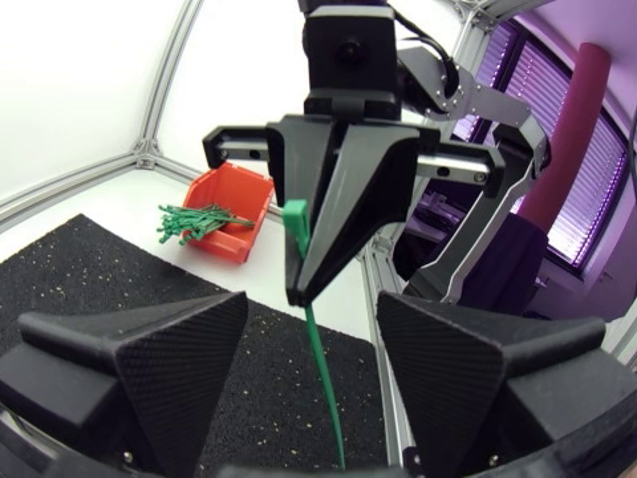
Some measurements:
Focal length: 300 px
Of the spot at pixel (223,56) and the spot at pixel (190,226), the one nearer the lens is the spot at pixel (190,226).
The depth at the spot at pixel (300,230) is 8.8cm.
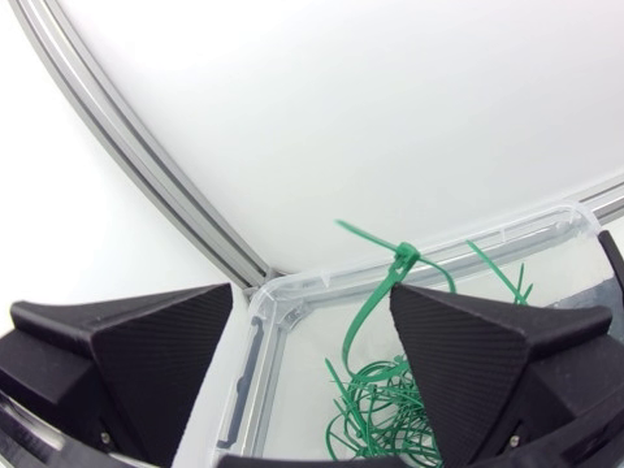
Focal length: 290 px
Of the spot at pixel (243,151) and the spot at pixel (280,60), the one nearer the lens is the spot at pixel (280,60).
The depth at the spot at pixel (480,401) is 5.7cm.
